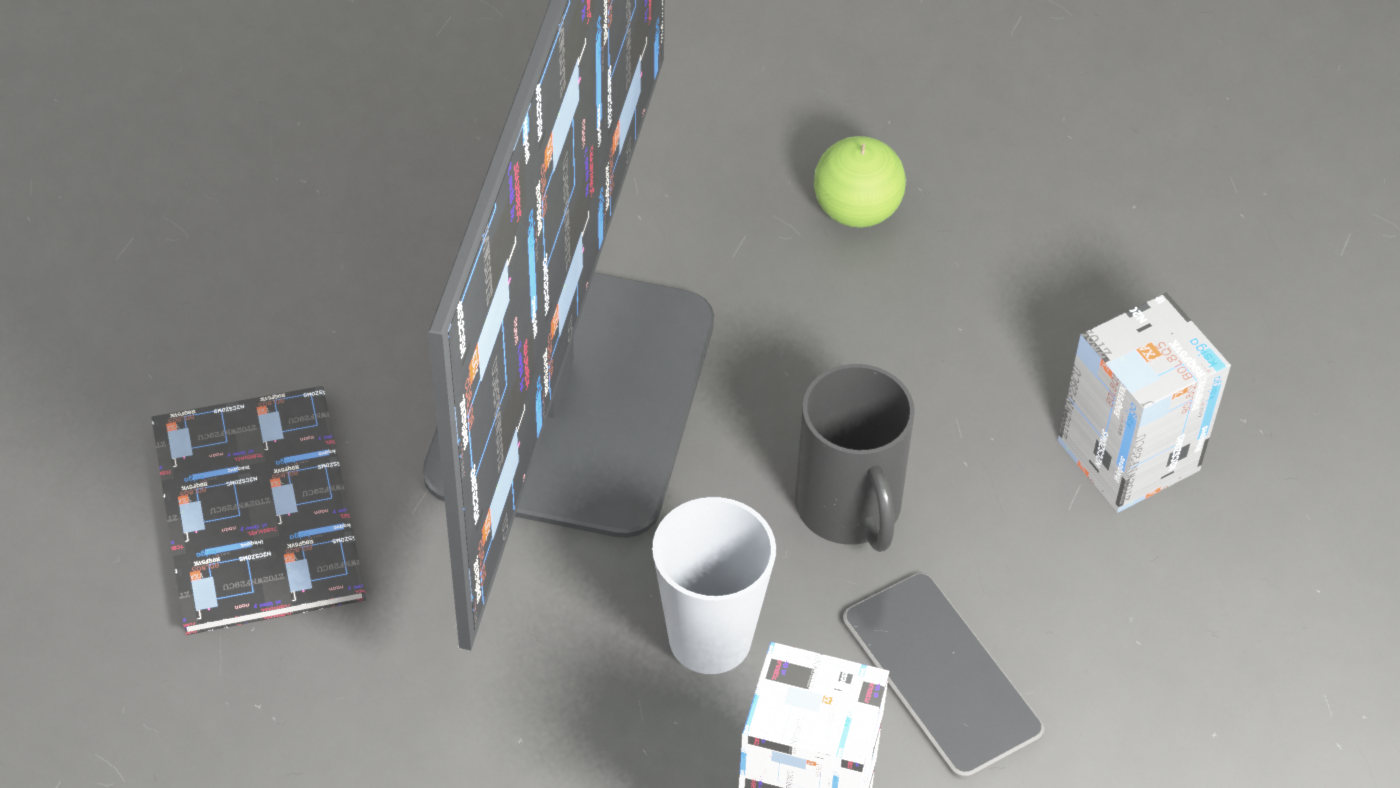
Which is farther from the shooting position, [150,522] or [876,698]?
[150,522]

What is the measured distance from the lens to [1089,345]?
1836 millimetres

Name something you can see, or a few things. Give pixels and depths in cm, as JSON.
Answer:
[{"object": "box", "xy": [1142, 401], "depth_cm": 180.7}, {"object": "monitor", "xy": [535, 306], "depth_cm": 172.1}]

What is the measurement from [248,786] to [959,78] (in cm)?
80.6

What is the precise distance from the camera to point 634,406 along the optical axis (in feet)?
6.36

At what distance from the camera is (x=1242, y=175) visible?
6.871 ft

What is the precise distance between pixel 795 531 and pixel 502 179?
44.3 cm

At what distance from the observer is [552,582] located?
73.27 inches

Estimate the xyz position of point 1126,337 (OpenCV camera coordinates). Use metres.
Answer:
(0.288, -0.038, 1.839)

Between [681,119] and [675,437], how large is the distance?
0.31 metres

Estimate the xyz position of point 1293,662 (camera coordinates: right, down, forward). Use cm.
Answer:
(40.0, 18.1, 183.5)

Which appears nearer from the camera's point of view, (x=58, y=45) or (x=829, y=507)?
(x=829, y=507)

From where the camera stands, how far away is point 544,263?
172.3 centimetres

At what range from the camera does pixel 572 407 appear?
193.7cm

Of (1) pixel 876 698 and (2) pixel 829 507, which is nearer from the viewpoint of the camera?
(1) pixel 876 698

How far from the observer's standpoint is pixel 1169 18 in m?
2.19

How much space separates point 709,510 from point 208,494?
1.192 feet

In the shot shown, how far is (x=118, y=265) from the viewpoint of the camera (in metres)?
2.02
